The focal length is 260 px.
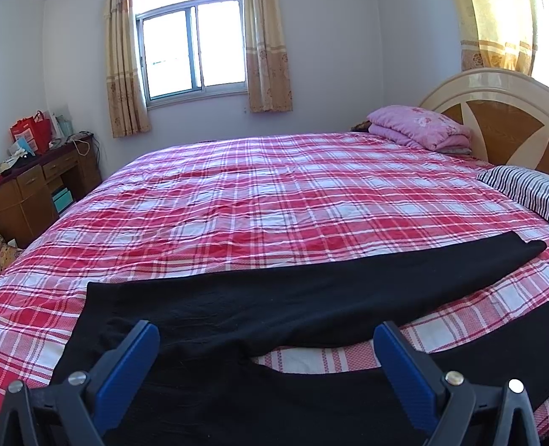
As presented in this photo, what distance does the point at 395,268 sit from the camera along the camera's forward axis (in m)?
0.36

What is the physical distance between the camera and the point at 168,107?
6.621ft

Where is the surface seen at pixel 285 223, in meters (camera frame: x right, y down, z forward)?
(0.022, 0.000, 0.508)

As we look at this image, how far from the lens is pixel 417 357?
74 mm

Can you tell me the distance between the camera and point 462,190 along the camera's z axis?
0.65 meters

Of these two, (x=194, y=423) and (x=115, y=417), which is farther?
(x=194, y=423)

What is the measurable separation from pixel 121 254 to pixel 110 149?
7.322ft

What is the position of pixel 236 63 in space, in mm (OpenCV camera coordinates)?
(-323, -1442, 1993)

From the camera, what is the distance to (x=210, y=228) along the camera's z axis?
49.6 centimetres

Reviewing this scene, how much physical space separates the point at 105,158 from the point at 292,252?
2.47 meters

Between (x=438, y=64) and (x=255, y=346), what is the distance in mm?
1953

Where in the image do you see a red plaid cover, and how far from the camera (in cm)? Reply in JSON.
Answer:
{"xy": [273, 197], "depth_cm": 62.3}

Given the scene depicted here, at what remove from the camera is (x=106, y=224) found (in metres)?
0.53

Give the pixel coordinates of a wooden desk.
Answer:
(36, 189)

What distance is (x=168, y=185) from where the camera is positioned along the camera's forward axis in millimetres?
765

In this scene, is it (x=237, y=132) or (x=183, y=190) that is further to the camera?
(x=237, y=132)

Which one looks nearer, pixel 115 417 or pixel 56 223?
pixel 115 417

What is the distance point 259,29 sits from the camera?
1.69m

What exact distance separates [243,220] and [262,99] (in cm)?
178.3
